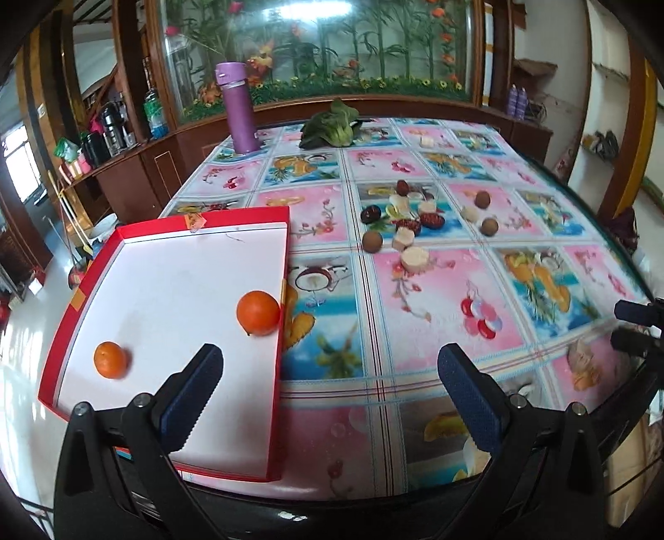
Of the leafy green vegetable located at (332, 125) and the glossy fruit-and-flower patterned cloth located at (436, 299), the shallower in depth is the glossy fruit-and-flower patterned cloth.
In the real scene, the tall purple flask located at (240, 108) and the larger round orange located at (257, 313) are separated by 0.481 metres, point to point.
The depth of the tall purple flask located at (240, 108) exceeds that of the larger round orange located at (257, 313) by 0.261 metres.
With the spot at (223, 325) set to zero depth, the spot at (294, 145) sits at 0.306 metres.
